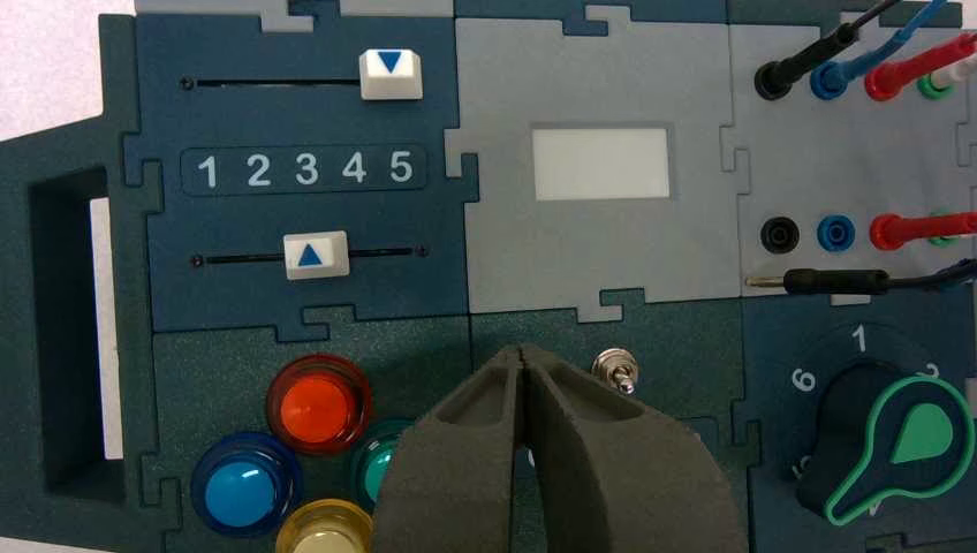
For a two-finger grasp, how wide is the red button near (317, 406)? Give it in centimeters.
Answer:
3.1 centimetres
